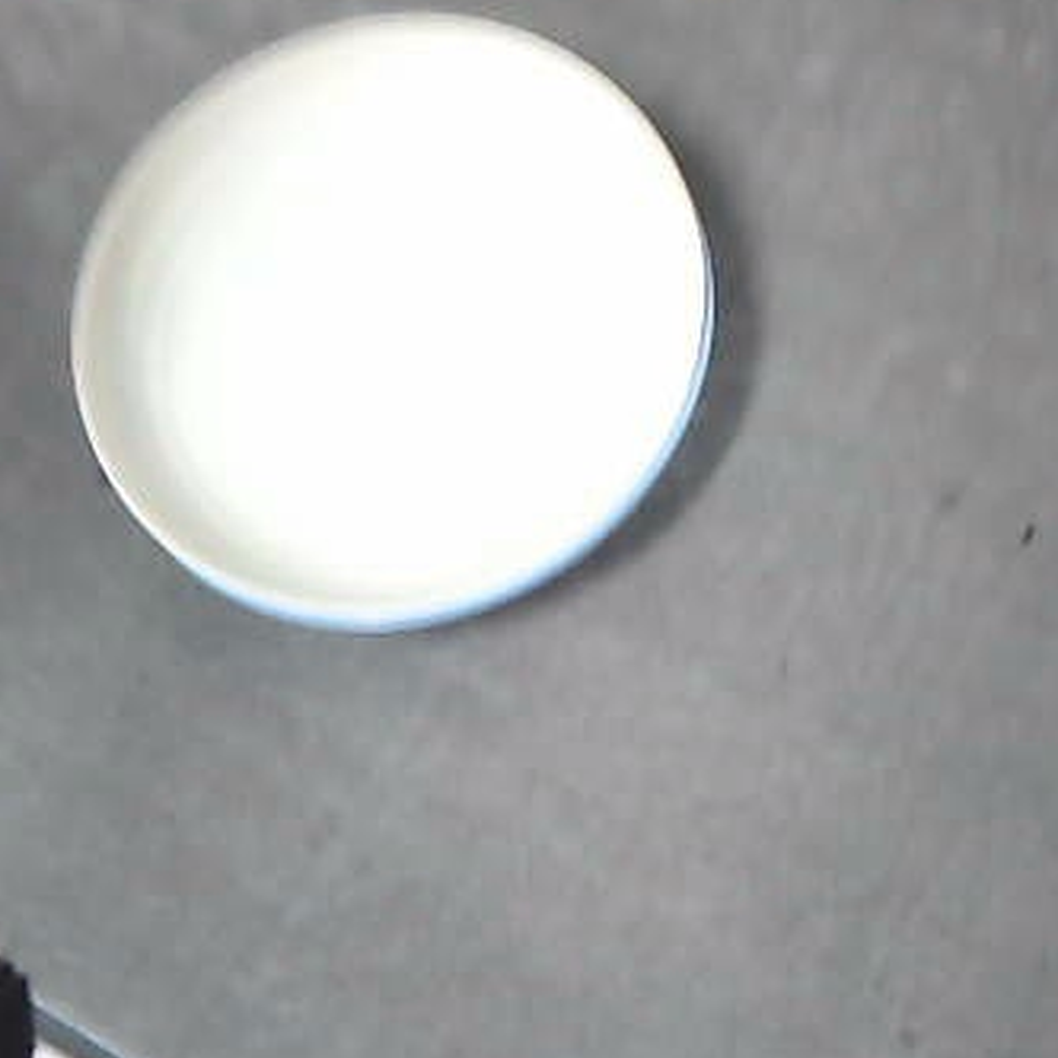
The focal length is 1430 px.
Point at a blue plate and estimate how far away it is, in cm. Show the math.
Position in the image: (686, 380)
Edge pixels: (86, 437), (695, 208)
Span in the image = √((695 − 86)² + (437 − 208)²) = 651 px
Physical span ≈ 20.5 cm
Depth = focal length × physical span / span in the image = 1430 × 20.5 / 651 = 45.0 cm
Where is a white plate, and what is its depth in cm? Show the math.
Position in the image: (390, 320)
Edge pixels: (101, 466), (683, 176)
Span in the image = √((683 − 101)² + (466 − 176)²) = 650 px
Physical span ≈ 20.5 cm
Depth = focal length × physical span / span in the image = 1430 × 20.5 / 650 = 45.1 cm
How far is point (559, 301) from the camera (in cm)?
46.4
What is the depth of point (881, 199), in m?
0.467
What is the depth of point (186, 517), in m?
0.454
